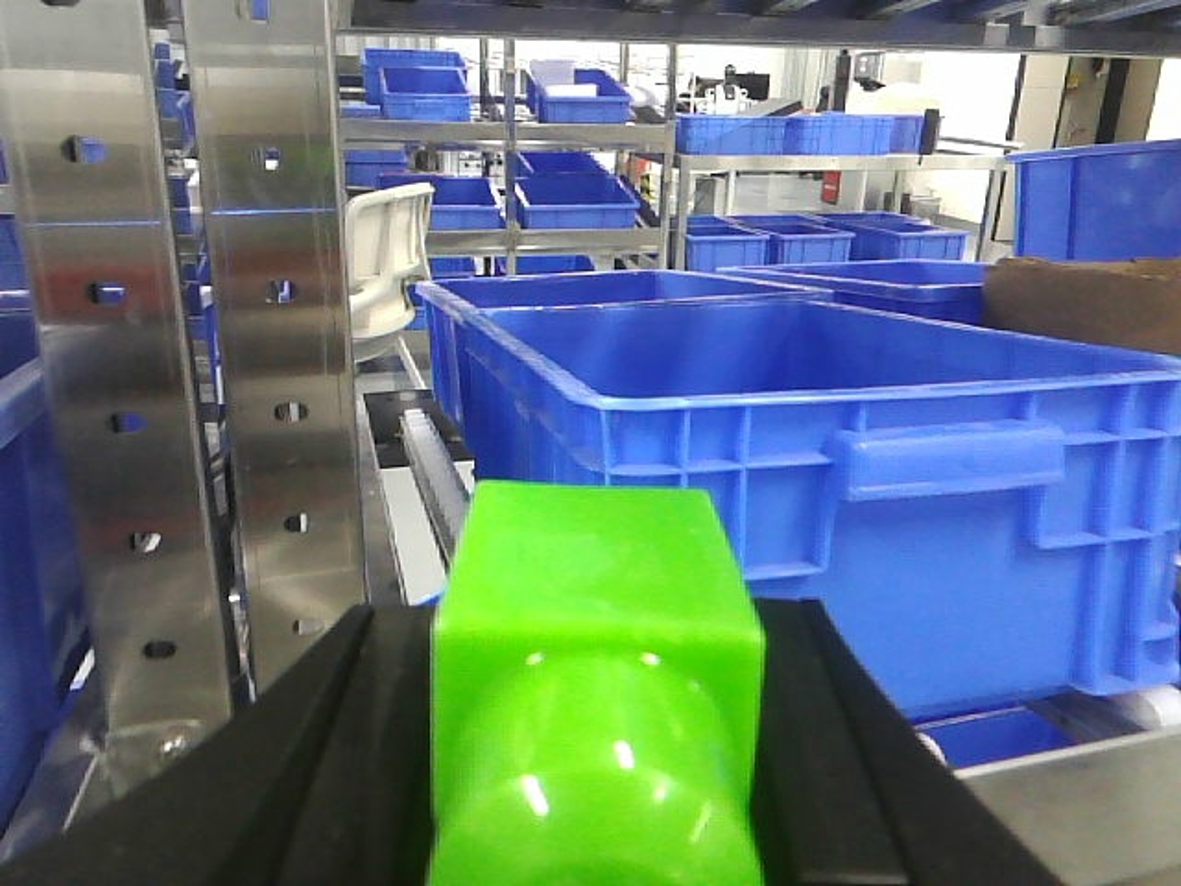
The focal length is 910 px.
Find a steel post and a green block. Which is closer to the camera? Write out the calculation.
Steel post: pixel (111, 370), depth ≈ 33.9 cm
Green block: pixel (595, 611), depth ≈ 9.0 cm
Depths: 9.0 < 33.9
Answer: green block
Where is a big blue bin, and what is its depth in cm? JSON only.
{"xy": [831, 464], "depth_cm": 37.9}
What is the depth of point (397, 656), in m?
0.104
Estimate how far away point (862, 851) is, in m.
0.071
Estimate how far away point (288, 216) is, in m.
0.321
